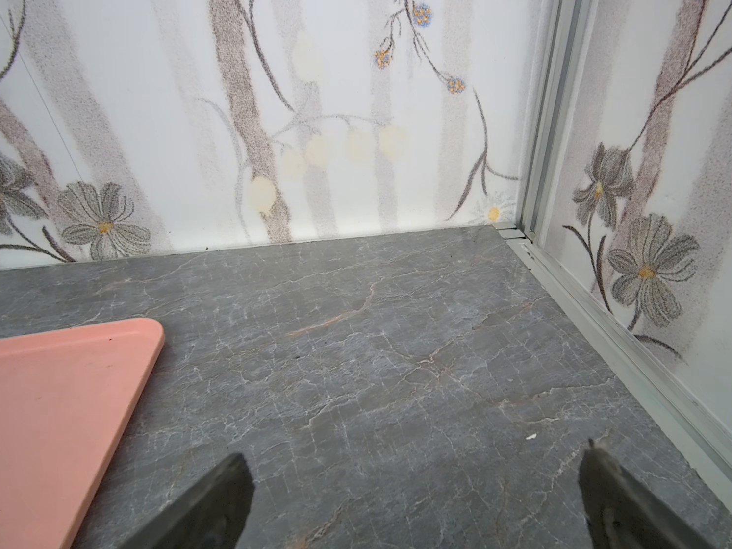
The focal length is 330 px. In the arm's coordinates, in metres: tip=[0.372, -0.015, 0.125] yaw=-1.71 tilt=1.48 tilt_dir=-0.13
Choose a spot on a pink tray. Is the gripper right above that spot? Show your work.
Pink tray: pixel (33, 399)
Going straight down, the gripper lands: below the picture
Offset right in the picture ~ -0.285 m
Offset up in the picture ~ 0.115 m
Picture right, in the arm's axes = (cos(yaw), sin(yaw)) = (cos(-1.71), sin(-1.71)) = (-0.139, -0.990)
Picture up, in the arm's axes = (-sin(yaw), cos(yaw)) = (0.990, -0.139)
Move = offset right * picture right + offset up * picture up = -0.285 * (-0.139, -0.990) + 0.115 * (0.990, -0.139) = (0.153, 0.266) m
Goal = tip + move = (0.372, -0.015) + (0.153, 0.266) = (0.525, 0.251) m
Distance to move = sqrt(0.153**2 + 0.266**2) = 0.307 m
Lined up (within 0.02 m)? 0.307 >= 0.02, so no
